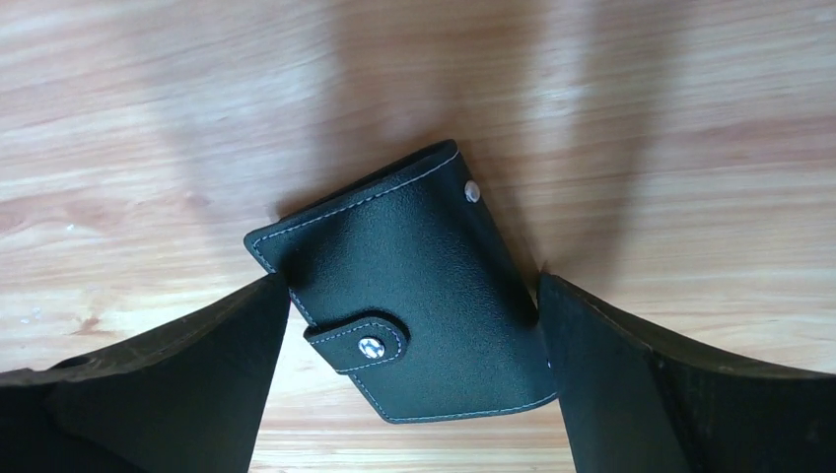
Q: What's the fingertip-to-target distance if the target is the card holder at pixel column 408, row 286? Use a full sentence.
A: From the fingertips, the distance to the card holder at pixel column 408, row 286 comes to 15 mm.
